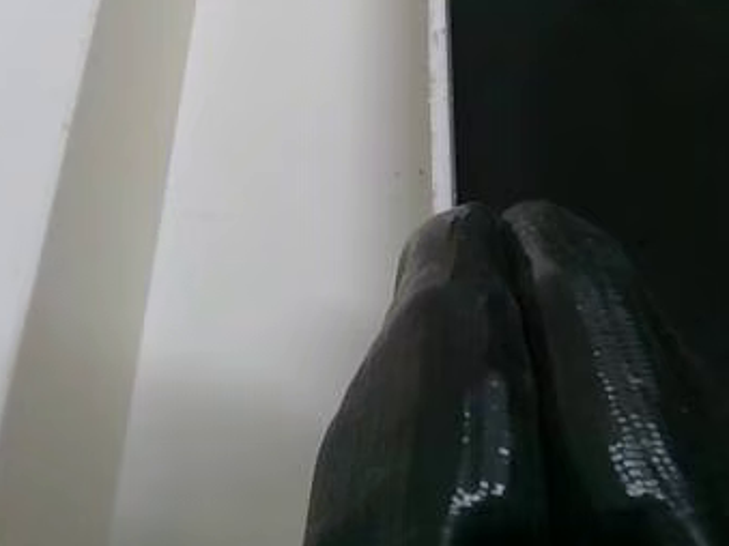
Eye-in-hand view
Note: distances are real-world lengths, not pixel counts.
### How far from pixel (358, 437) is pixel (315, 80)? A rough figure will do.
10cm

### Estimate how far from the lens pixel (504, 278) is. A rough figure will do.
8cm

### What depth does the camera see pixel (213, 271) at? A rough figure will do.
14cm

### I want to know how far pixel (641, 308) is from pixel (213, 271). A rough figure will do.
9cm

